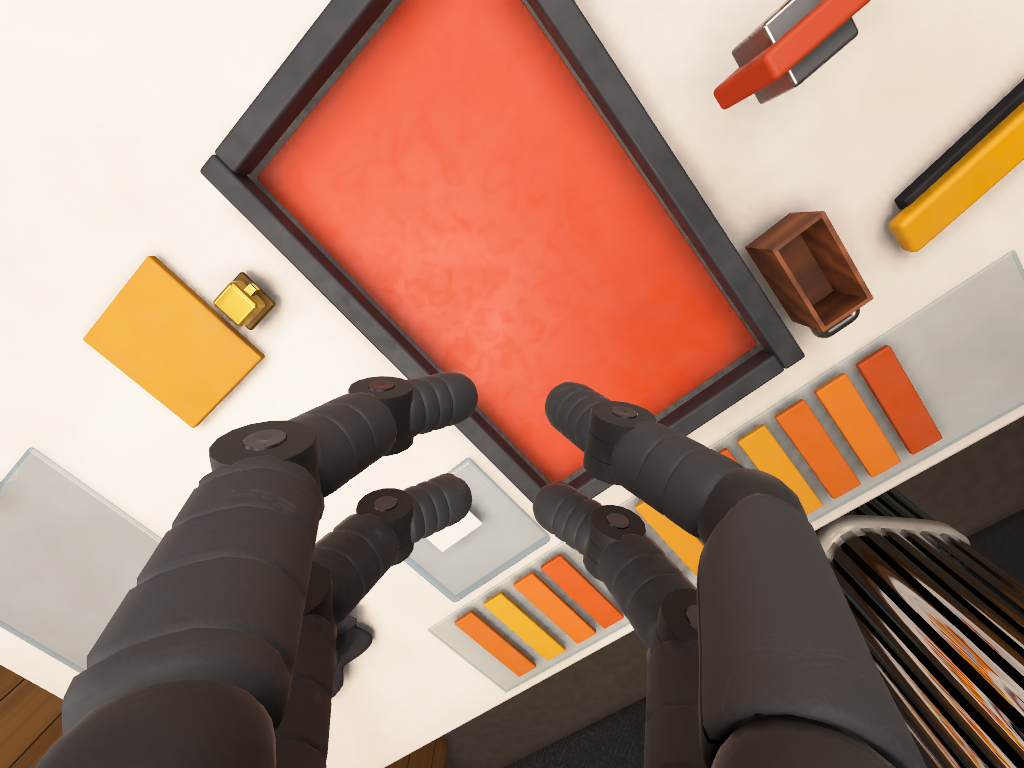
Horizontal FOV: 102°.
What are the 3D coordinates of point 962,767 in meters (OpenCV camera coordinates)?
(0.575, 0.490, 0.530)

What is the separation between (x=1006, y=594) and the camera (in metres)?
0.616

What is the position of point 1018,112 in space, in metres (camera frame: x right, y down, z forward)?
(0.538, -0.288, 0.440)

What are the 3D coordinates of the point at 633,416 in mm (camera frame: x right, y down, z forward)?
(30, 8, 102)

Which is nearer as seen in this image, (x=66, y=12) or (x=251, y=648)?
(x=251, y=648)

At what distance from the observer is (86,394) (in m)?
0.612

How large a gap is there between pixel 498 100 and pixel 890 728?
1.803 feet

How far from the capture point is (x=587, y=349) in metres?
0.561

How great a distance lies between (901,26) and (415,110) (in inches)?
20.59

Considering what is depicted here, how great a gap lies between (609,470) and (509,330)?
0.463 meters

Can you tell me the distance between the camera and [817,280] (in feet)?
1.673

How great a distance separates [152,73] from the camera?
467mm

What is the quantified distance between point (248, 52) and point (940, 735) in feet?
3.941

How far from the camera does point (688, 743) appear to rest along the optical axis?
0.069m

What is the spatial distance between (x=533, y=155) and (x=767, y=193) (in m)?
0.283

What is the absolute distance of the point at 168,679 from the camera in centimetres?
3.8

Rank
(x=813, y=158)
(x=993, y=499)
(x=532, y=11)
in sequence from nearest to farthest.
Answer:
(x=532, y=11) < (x=813, y=158) < (x=993, y=499)

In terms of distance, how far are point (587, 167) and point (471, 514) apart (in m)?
0.509

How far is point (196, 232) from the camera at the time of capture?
0.527 m

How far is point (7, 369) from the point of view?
601 mm

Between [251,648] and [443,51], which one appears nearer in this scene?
[251,648]

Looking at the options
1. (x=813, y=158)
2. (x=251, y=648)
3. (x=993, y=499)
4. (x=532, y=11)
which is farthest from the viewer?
(x=993, y=499)

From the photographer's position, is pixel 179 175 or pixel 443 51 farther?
pixel 179 175
